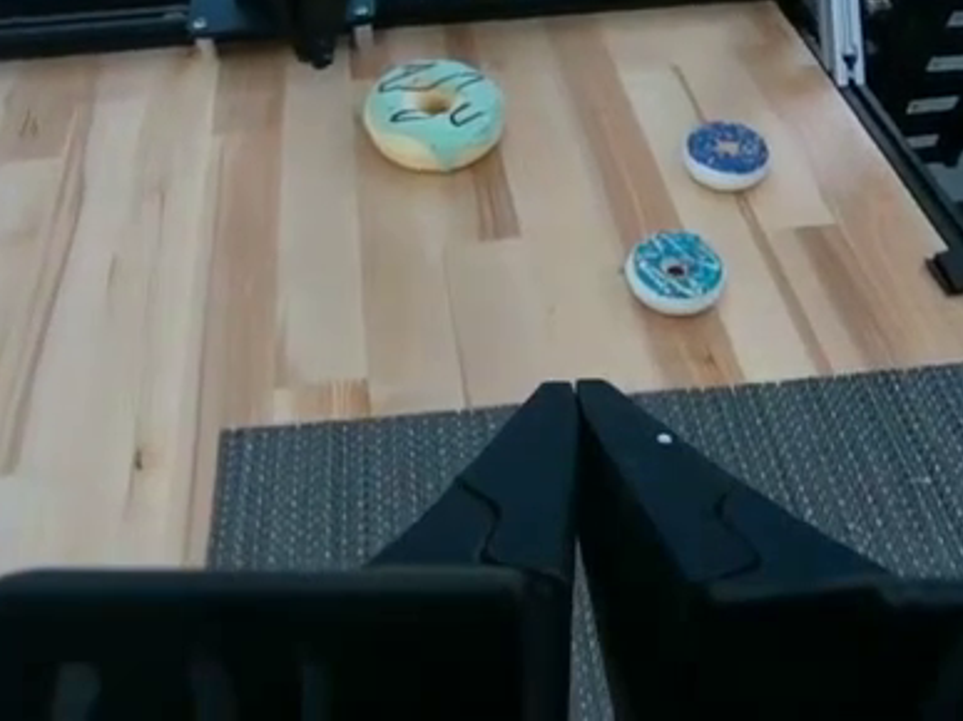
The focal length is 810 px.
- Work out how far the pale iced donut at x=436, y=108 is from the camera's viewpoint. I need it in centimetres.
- 47.2 cm
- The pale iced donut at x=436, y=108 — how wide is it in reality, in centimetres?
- 8.0 cm
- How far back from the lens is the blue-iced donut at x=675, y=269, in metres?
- 0.410 m
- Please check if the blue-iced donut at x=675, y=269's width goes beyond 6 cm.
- No
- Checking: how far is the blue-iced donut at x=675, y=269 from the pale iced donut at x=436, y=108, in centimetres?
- 17.0 cm
